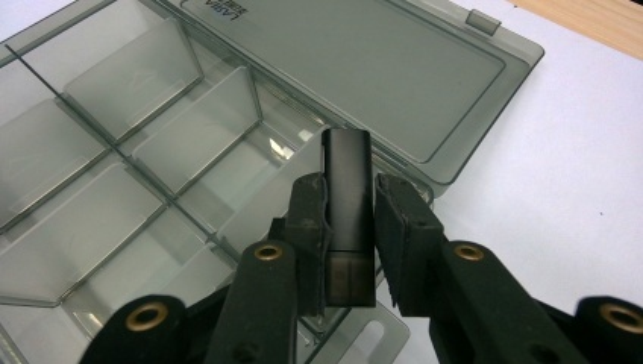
camera-to-surface at [228, 307] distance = 54 millimetres
line length the surface at [228, 307] to the surface at [317, 144] = 78 millimetres
the surface at [366, 184] distance to camera = 95 millimetres
